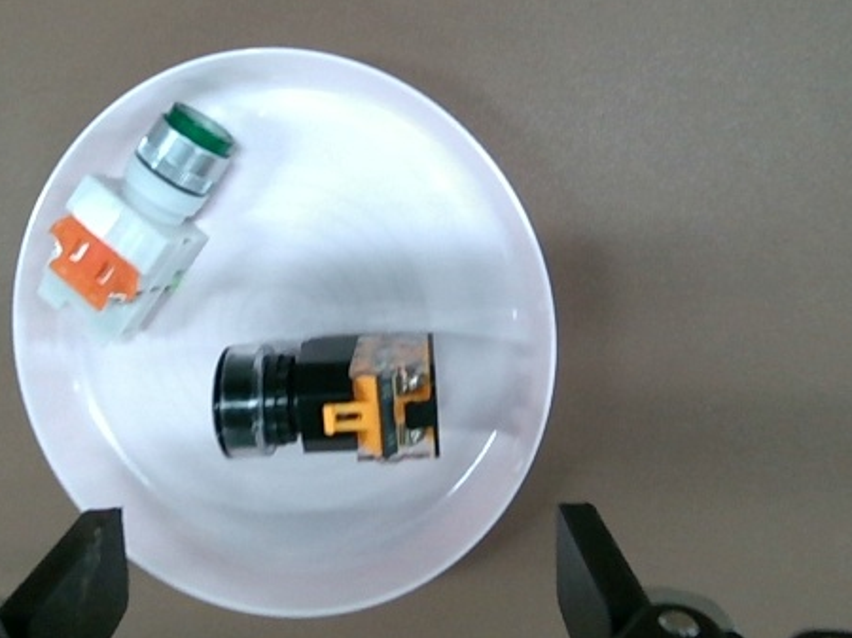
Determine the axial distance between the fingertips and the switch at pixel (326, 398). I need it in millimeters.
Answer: ~53 mm
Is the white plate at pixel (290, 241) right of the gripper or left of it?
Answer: left
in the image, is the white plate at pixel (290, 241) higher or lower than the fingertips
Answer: higher
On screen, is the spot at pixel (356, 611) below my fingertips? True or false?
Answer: true
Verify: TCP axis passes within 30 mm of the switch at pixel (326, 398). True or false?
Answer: true
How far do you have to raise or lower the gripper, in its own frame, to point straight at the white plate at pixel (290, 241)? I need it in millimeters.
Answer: 53 mm up
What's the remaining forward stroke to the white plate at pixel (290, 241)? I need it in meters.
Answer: ~0.094 m
